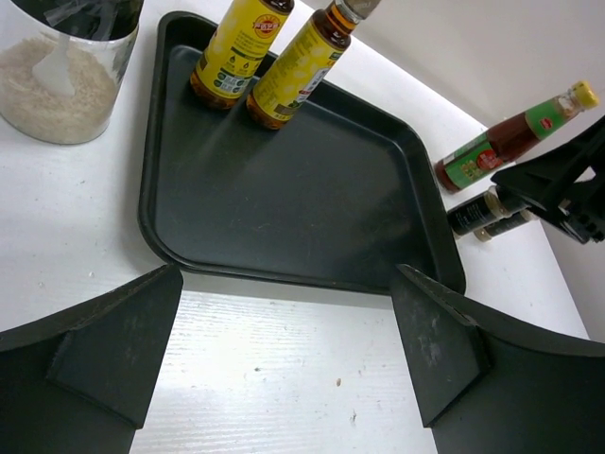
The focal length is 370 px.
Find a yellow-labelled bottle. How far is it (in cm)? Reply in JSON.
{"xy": [249, 28], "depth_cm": 25.8}
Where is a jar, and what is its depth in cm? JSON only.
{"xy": [91, 33], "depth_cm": 16.8}
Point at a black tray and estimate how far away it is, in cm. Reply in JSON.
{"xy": [326, 200], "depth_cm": 35.6}
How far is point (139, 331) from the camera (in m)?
0.112
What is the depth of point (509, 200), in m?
0.400
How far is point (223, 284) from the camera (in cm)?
25.6
